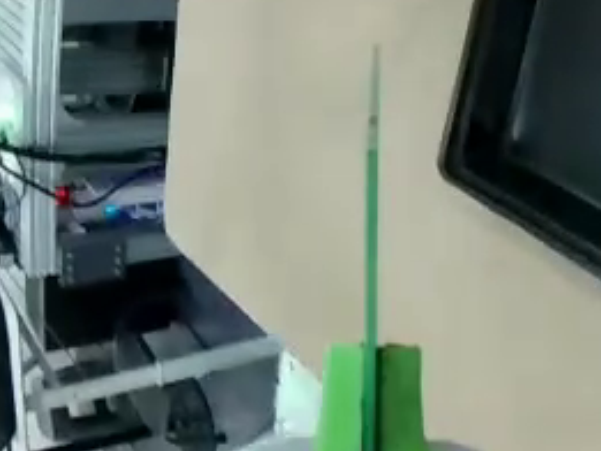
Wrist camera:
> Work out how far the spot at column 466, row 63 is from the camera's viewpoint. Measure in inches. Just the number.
13.5
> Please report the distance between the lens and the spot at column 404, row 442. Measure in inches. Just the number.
4.9
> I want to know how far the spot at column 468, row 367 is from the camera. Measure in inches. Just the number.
16.1
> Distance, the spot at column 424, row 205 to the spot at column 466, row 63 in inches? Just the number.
3.9
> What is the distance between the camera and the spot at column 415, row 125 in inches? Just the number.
16.5
